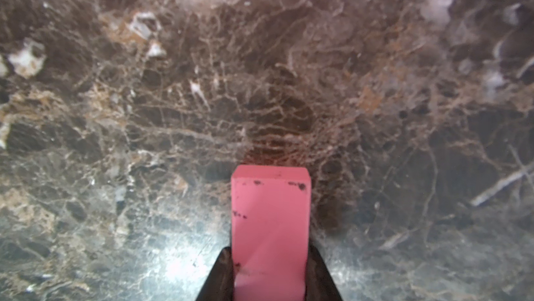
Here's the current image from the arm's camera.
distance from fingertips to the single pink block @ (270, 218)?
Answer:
Approx. 1.0 inches
